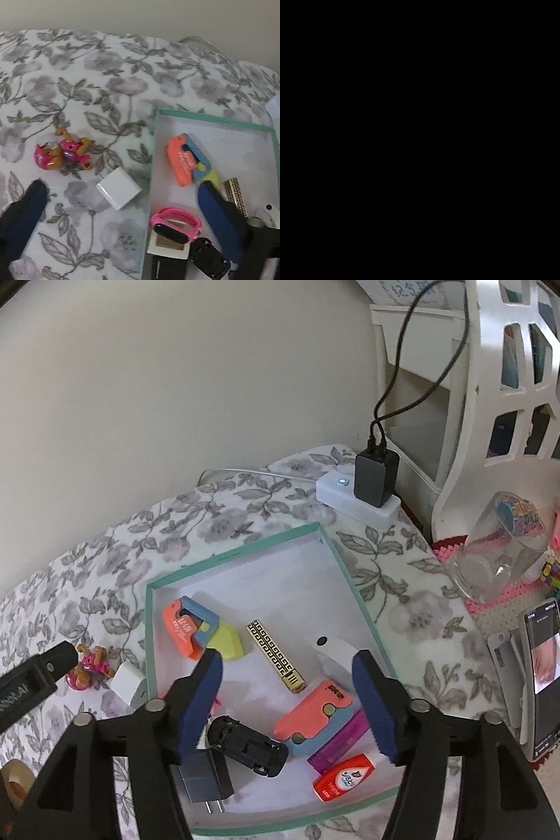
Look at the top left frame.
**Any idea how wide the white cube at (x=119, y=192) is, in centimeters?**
4

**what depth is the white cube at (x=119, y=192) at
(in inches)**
9

